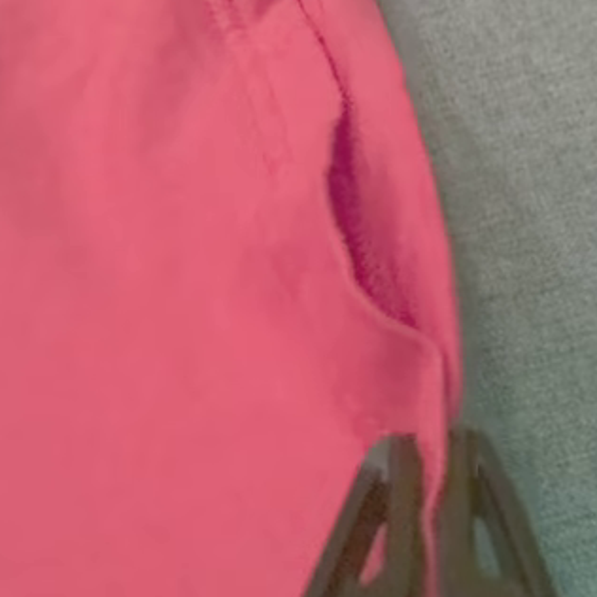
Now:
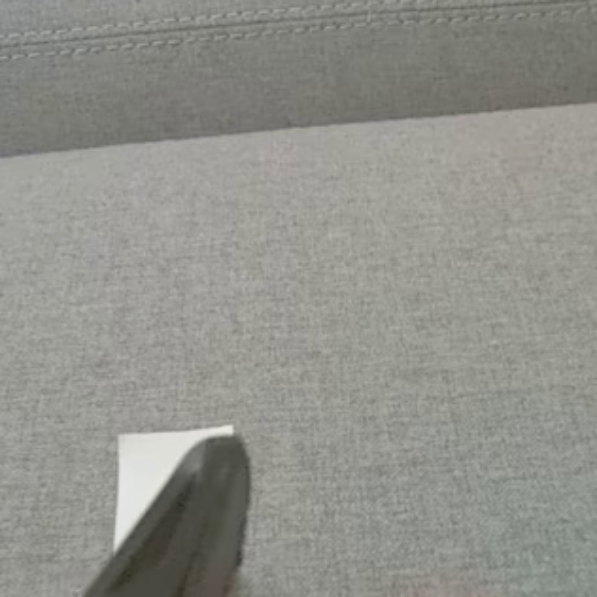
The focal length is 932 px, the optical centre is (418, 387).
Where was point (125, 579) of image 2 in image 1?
on the gripper
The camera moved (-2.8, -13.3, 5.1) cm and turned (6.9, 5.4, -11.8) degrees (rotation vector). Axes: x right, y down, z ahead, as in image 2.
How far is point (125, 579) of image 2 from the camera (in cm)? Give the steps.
Match in image 1: it moves with the camera, so can't triangulate
Estimated depth ≈ 8.5 cm
